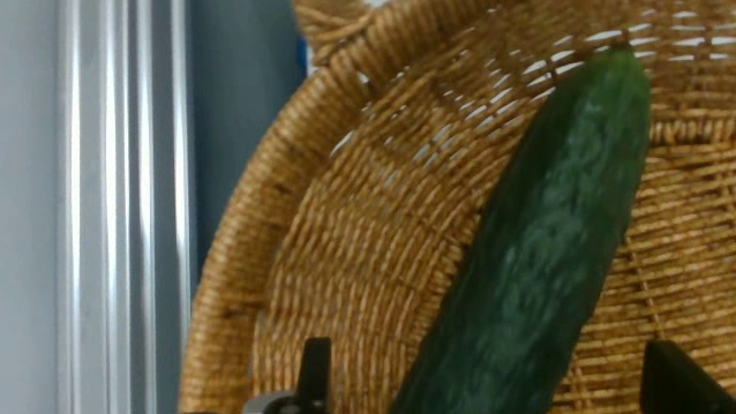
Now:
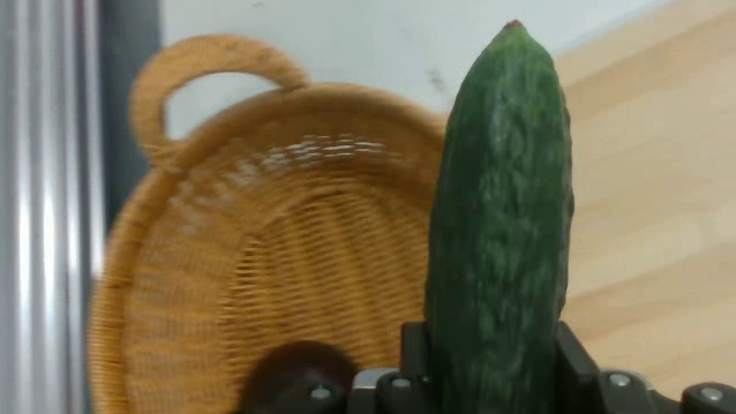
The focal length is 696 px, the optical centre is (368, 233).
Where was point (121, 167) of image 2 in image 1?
[214, 87]
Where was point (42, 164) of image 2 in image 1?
[103, 74]
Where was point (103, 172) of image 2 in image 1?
[190, 91]
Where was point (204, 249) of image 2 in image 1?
[390, 239]
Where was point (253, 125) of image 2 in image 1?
out of view
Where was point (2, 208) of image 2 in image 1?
[46, 137]
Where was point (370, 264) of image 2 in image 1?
out of view
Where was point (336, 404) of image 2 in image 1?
on the gripper
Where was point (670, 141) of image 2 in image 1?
out of view
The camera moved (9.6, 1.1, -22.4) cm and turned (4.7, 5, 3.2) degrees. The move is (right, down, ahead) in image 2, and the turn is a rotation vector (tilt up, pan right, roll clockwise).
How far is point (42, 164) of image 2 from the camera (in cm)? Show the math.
Match in image 1: (103, 74)
Lens distortion: small
Corrected for the turn = (103, 74) rotated by (-4.7, -5, -3.2) degrees = (28, 145)
Shift in y = 145 - 164 = -19 px
Pixels from centre = 145 - 233 = -88 px
Depth = (focal length × move down - pixels from centre × move ahead) / shift = (696 × 1.1 - (-88) × (-22.4)) / (-19) = (765.6 - 1971.2) / (-19) = -1205.6 / (-19) = 63.5 cm
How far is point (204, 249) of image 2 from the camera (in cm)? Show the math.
Match in image 1: (390, 239)
Lens distortion: small
Corrected for the turn = (390, 239) rotated by (-4.7, -5, -3.2) degrees = (331, 297)
Shift in x = 331 - 204 = 127 px
Pixels from centre = 331 - 368 = -37 px
Depth = (focal length × move right - pixels from centre × move ahead) / shift = (696 × 9.6 - (-37) × (-22.4)) / 127 = (6681.6 - 828.8) / 127 = 5852.8 / 127 = 46.1 cm
